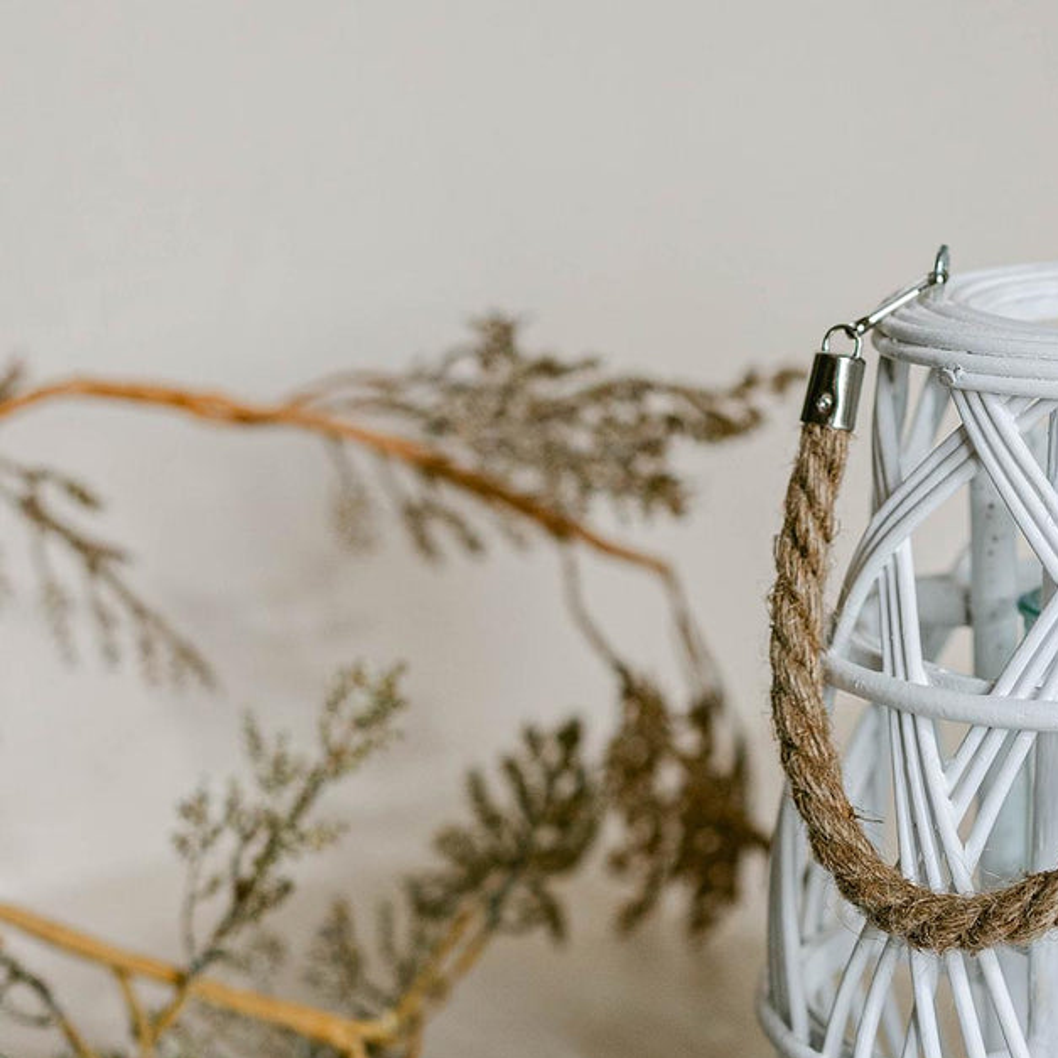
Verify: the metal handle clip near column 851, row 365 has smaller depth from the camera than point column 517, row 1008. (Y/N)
Y
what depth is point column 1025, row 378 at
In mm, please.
841 mm
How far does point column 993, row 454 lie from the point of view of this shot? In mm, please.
848 mm
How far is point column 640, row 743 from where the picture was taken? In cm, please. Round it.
124 cm
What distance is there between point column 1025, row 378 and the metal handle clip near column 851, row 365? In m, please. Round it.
0.06 m
